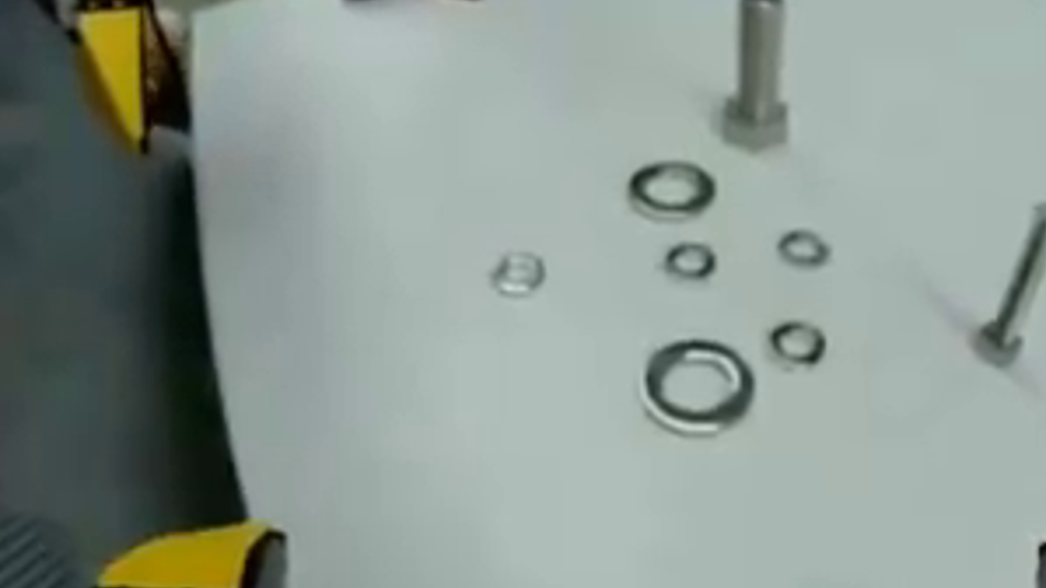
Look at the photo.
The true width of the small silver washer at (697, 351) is 3.4 cm.
